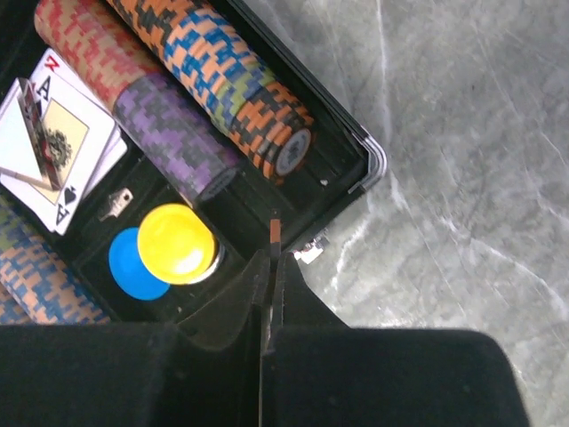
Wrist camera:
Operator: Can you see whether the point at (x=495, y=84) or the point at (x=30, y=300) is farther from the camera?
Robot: The point at (x=30, y=300).
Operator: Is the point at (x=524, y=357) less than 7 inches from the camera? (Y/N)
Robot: N.
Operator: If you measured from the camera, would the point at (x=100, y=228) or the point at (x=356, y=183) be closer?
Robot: The point at (x=356, y=183).
